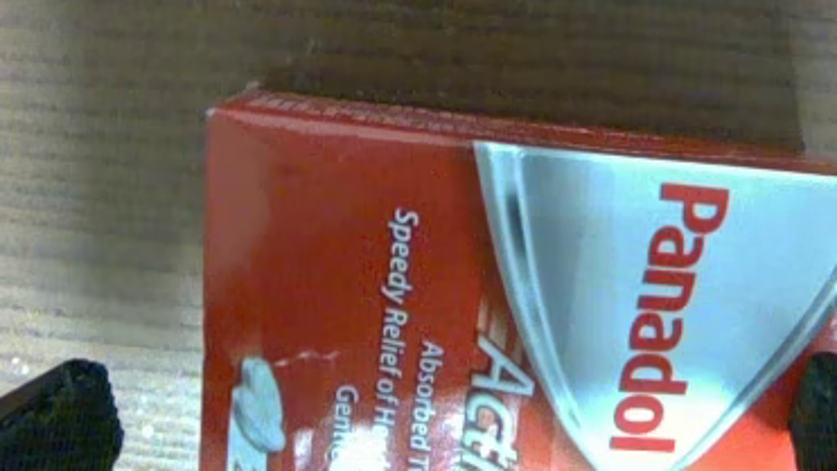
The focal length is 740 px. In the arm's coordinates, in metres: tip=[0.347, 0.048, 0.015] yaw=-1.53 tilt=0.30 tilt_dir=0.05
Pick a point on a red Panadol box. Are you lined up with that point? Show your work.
Red Panadol box: at (524, 303)
Going straight down, the gripper lands at: (429, 396)
Error right in the picture ≈ 0.012 m
Error up in the picture ≈ 0.013 m
Picture right, in the arm's axes = (cos(yaw), sin(yaw)) = (cos(-1.53), sin(-1.53)) = (0.041, -0.999)
Picture up, in the arm's axes = (-sin(yaw), cos(yaw)) = (0.999, 0.041)
Move = error right × picture right + error up × picture up = 0.012 × (0.041, -0.999) + 0.013 × (0.999, 0.041) = (0.013, -0.011) m
Goal = tip + move = (0.347, 0.048) + (0.013, -0.011) = (0.360, 0.037) m
Distance to move = √(0.013² + (-0.011)²) = 0.017 m
Lined up (within 0.02 m)? 0.017 < 0.02, so yes
